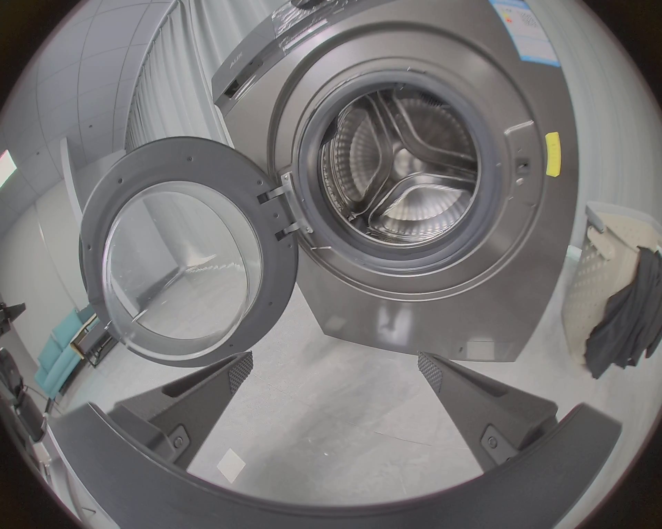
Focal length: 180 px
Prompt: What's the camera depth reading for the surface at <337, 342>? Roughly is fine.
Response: 59 centimetres

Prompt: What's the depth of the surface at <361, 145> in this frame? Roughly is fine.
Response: 46 centimetres

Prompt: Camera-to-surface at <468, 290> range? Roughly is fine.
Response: 26 centimetres

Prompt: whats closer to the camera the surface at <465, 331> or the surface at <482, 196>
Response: the surface at <482, 196>

